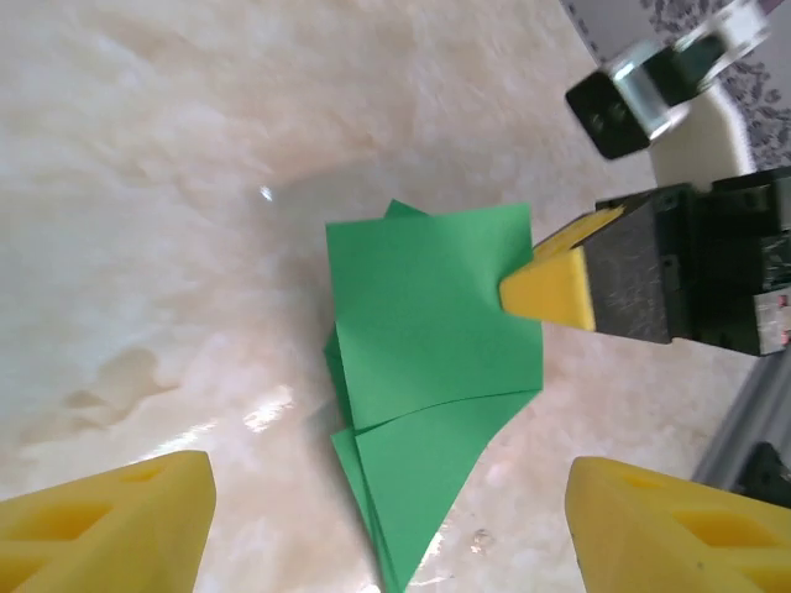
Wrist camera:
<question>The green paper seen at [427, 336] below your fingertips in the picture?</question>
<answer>no</answer>
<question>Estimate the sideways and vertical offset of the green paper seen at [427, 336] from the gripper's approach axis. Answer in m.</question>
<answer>0.015 metres to the right and 0.035 metres down</answer>
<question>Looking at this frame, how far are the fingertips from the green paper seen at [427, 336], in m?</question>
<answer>approx. 0.120 metres</answer>
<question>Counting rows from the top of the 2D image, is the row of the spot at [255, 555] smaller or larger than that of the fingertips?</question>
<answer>larger</answer>
